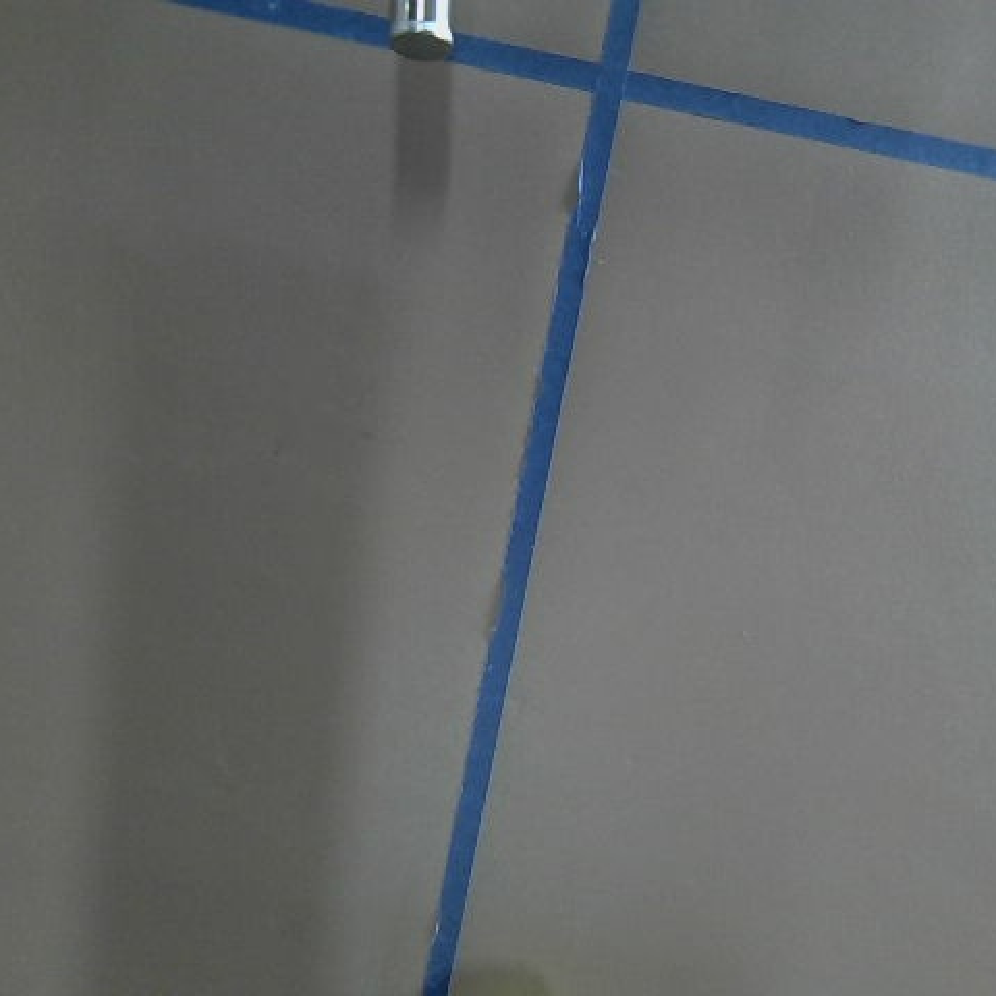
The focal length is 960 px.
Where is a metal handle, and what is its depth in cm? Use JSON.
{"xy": [422, 32], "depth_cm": 27.3}
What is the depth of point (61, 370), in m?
0.337
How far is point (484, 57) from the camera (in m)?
0.332
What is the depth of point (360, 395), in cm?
34.3
